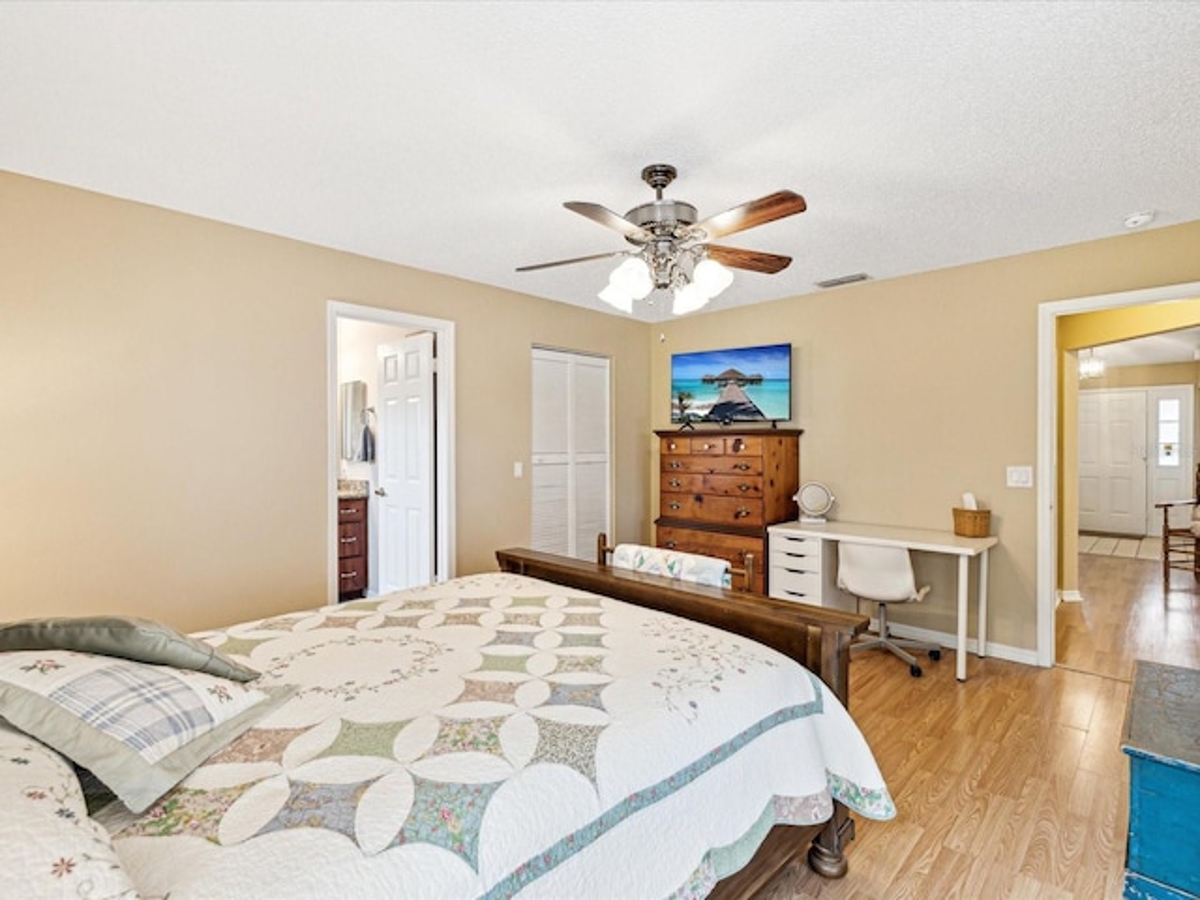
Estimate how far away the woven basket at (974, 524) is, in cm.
374.2
